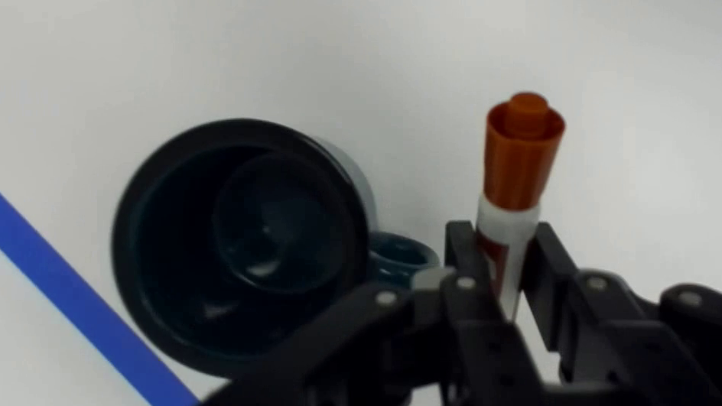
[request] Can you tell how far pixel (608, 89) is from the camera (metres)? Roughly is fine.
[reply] 0.28 m
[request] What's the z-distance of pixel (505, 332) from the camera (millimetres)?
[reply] 100 mm
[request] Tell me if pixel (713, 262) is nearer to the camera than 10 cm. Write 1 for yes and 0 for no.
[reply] 0
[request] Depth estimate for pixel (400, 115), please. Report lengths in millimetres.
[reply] 297 mm
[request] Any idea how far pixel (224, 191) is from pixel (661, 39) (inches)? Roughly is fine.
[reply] 9 in
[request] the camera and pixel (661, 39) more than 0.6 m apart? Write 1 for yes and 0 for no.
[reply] 0
